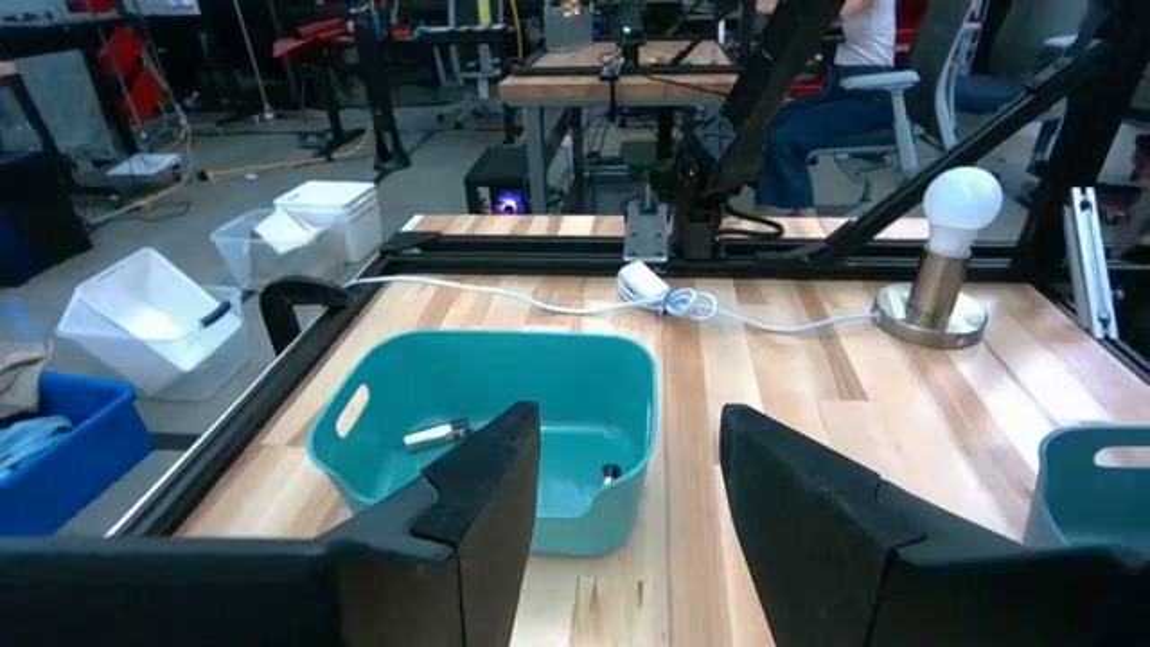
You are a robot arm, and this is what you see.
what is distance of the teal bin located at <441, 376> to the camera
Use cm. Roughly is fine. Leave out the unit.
44
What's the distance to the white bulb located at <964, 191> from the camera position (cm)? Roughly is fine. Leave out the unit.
48
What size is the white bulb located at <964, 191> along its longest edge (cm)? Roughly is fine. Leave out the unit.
8
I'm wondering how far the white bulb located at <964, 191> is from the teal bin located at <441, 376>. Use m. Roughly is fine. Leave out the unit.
0.45
